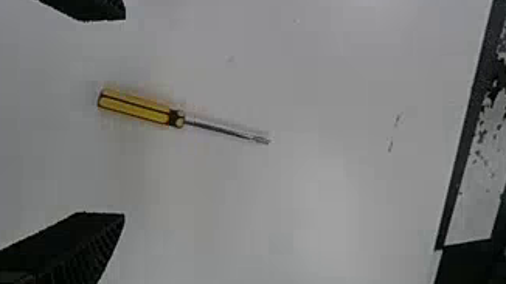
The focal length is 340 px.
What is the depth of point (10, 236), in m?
0.304
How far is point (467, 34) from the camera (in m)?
0.469
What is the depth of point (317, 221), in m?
0.443
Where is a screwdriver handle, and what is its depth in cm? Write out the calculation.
Location: (115, 101)
Edges: (100, 97), (185, 120)
Span in pixels = sqrt((185 - 100)^2 + (120 - 97)^2) = 88 px
Physical span: about 7.8 cm
Depth = focal length * physical span / span in pixels = 340 * 7.8 / 88 = 30.1 cm
